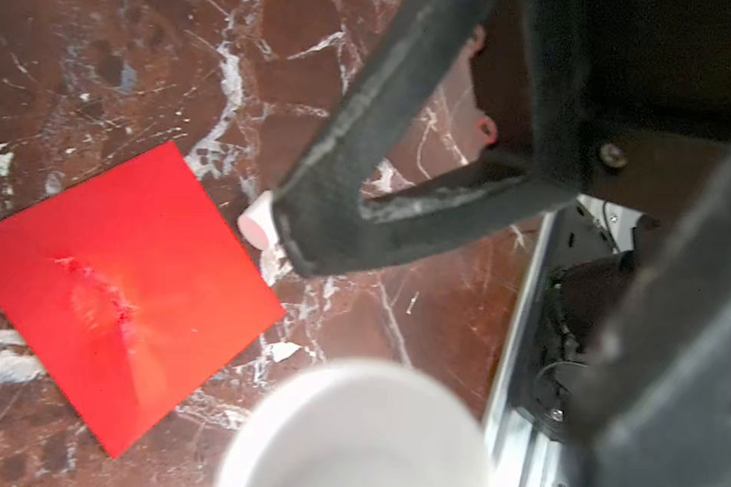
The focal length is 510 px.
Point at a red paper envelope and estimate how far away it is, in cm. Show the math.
Pixel: (130, 290)
Edges: (63, 192), (199, 386)
Size in pixels = √((199 - 63)² + (386 - 192)²) = 237 px
Actual size ≈ 10.9 cm
Depth = focal length × actual size / size in pixels = 510 × 10.9 / 237 = 23.5 cm
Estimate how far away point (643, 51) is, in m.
0.101
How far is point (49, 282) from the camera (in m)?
0.232
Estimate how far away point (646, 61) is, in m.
0.101
